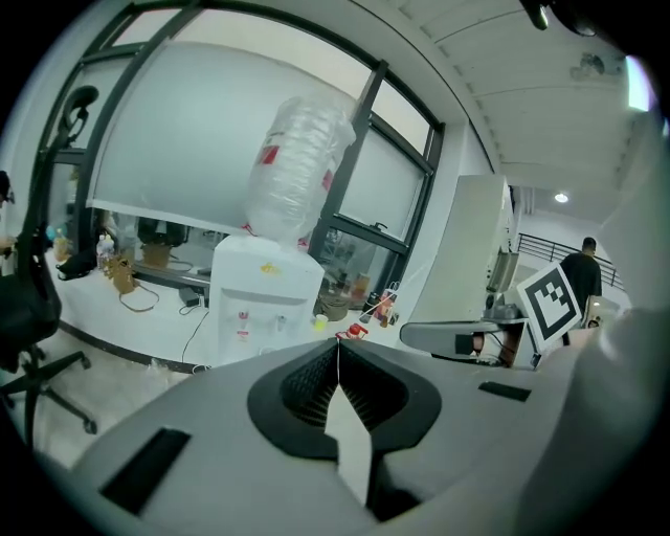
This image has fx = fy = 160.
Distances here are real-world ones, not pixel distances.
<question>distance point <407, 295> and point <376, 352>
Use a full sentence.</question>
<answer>Taking depth into account, point <407, 295> and point <376, 352> are 146.8 centimeters apart.</answer>
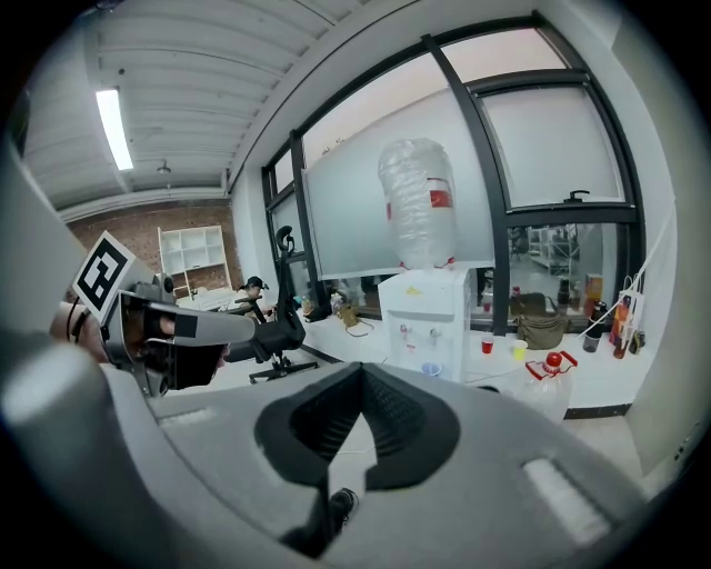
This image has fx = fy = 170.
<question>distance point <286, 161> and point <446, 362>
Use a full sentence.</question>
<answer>Taking depth into account, point <286, 161> and point <446, 362> are 275.0 centimeters apart.</answer>
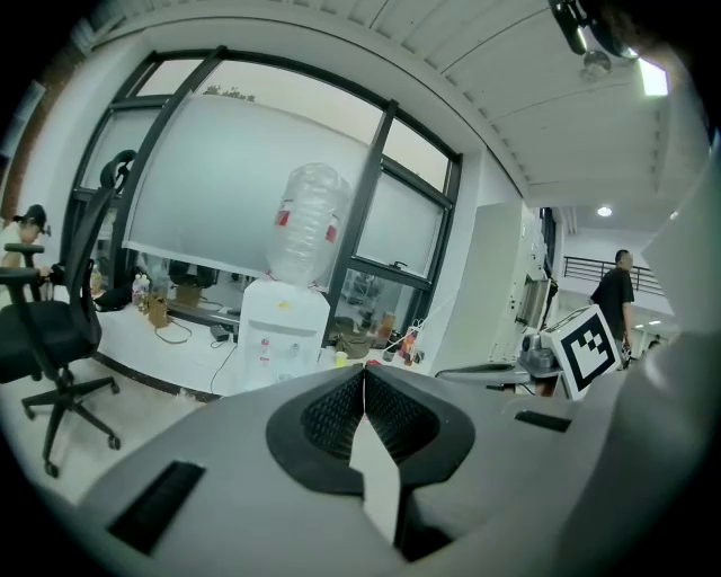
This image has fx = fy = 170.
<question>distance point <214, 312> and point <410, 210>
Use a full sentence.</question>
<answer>Taking depth into account, point <214, 312> and point <410, 210> are 182.0 centimeters apart.</answer>
